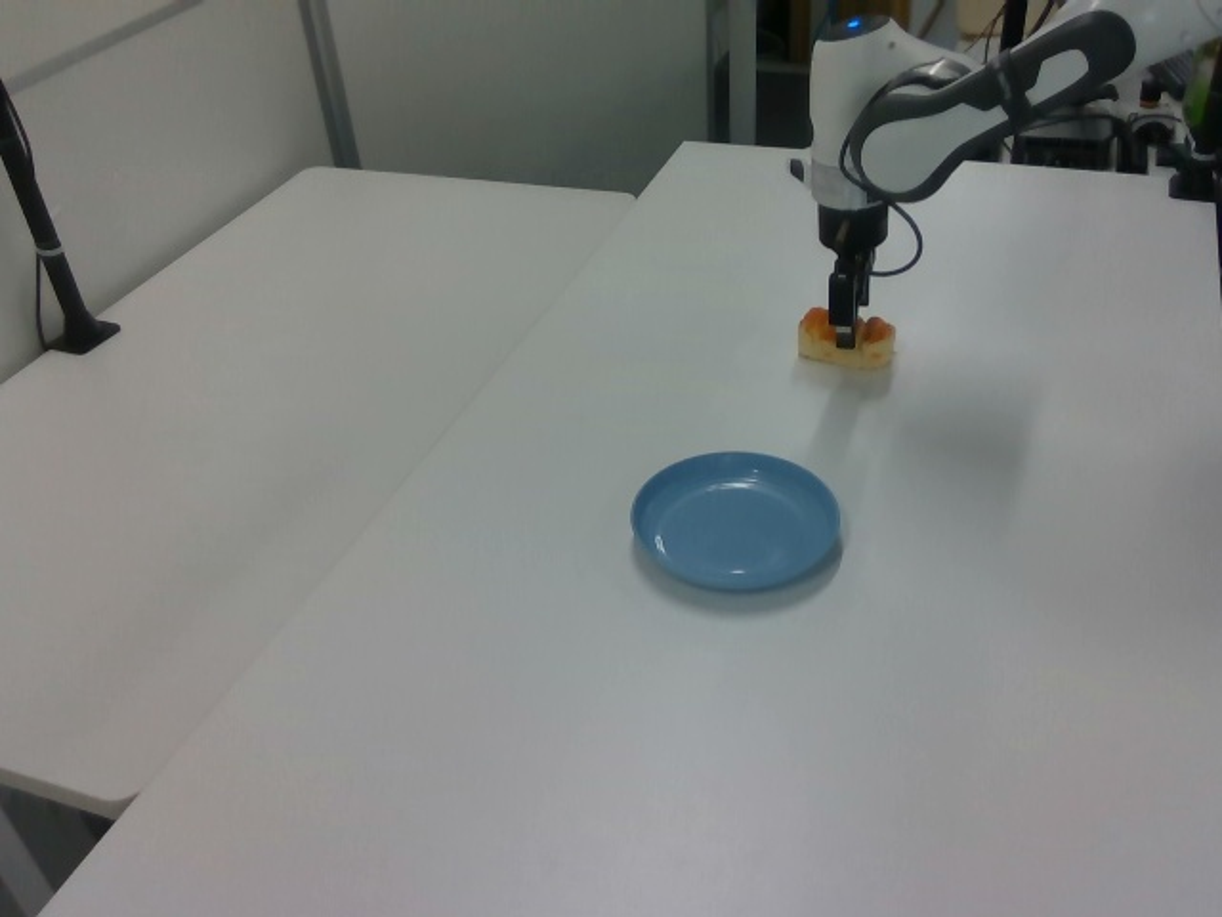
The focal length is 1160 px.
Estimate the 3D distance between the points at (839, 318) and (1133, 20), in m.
0.421
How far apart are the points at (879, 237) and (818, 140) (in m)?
0.128
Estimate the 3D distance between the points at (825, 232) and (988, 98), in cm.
27.8
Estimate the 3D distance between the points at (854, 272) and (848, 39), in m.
0.250
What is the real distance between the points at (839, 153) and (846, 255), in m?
0.118
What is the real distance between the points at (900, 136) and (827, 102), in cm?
13.2
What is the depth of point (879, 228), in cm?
124.0
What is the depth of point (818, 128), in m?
1.185
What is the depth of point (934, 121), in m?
1.031
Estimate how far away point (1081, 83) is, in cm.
96.9
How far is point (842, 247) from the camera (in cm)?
125.1
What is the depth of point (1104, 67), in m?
0.956
